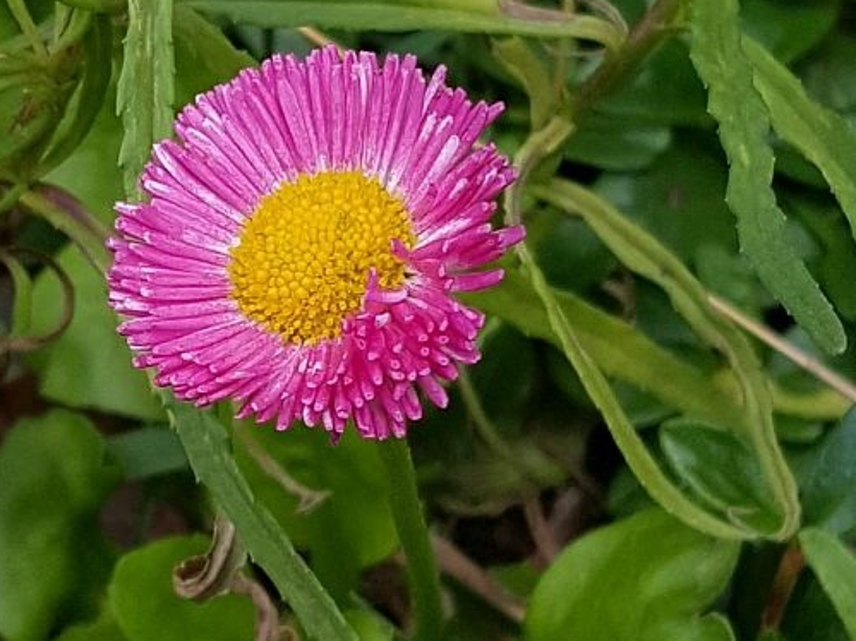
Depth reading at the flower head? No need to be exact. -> 7 inches.
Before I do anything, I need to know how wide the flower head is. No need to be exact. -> 1 inch.
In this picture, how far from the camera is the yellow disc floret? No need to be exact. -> 7 inches.
